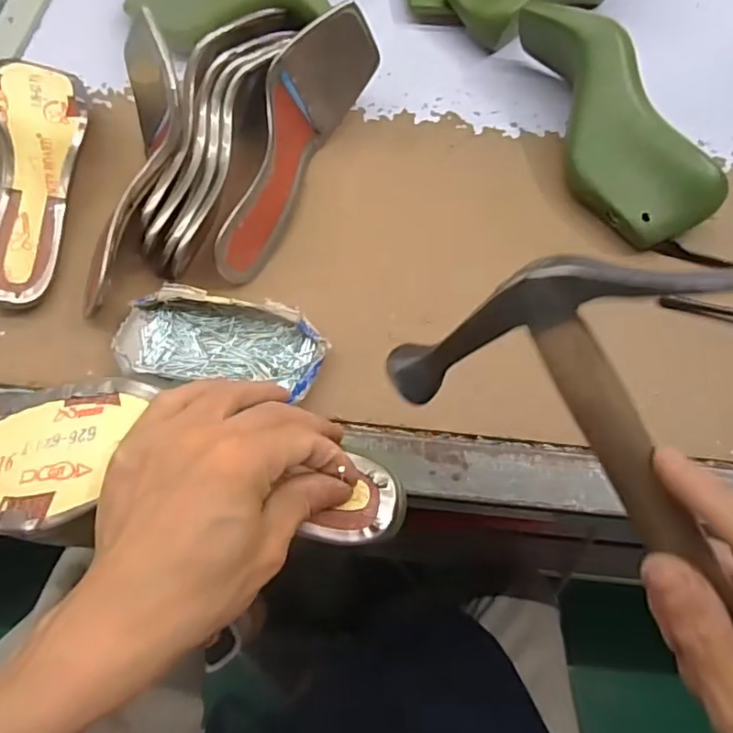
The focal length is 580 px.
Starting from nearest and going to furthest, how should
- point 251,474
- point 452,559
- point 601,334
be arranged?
point 251,474 → point 601,334 → point 452,559

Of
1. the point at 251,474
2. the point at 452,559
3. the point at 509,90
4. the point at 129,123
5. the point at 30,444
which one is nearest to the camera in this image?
the point at 251,474

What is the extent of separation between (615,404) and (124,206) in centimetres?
34.6

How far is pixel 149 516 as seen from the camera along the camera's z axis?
0.771 ft

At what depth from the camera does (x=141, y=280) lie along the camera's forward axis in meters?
0.421

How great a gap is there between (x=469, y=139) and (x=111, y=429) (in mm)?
384

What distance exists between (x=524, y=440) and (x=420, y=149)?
265mm

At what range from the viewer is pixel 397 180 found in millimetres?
480

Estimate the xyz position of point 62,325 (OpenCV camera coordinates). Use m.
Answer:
(-0.214, -0.030, 0.402)

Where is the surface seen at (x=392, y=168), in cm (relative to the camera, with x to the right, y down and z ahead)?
(2.1, -17.1, 48.4)

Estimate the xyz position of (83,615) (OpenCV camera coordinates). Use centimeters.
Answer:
(-10.5, 9.0, 22.0)

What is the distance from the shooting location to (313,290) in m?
0.434

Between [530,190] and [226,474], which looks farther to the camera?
[530,190]

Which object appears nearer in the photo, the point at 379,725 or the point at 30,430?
the point at 30,430

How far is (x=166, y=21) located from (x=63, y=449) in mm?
398

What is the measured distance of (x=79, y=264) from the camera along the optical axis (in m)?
0.415

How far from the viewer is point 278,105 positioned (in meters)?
0.435

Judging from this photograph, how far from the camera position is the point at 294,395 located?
381 mm

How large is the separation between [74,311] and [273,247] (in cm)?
14.9

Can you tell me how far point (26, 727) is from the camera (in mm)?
205

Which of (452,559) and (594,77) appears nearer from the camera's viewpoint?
(594,77)

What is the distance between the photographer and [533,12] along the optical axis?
0.473 meters

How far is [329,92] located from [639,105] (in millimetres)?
245
